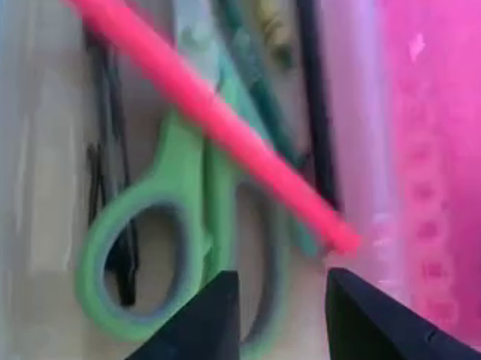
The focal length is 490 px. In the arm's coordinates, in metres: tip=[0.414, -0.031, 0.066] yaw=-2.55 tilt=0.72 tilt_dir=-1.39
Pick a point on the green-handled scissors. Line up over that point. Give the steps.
Green-handled scissors: at (182, 241)
Where the gripper would land: (205, 309)
Gap right in the image ≈ -0.011 m
Gap up in the image ≈ 0.021 m
Image right, in the arm's axes = (cos(yaw), sin(yaw)) = (cos(-2.55), sin(-2.55)) = (-0.830, -0.558)
Image up, in the arm's axes = (-sin(yaw), cos(yaw)) = (0.558, -0.830)
Move = gap right × image right + gap up × image up = -0.011 × (-0.830, -0.558) + 0.021 × (0.558, -0.830) = (0.021, -0.011) m
Target = tip + move = (0.414, -0.031) + (0.021, -0.011) = (0.435, -0.042) m
Distance to move = √(0.021² + (-0.011)²) = 0.024 m
Lined up before the move (within 0.02 m)? 0.024 ≥ 0.02, so no
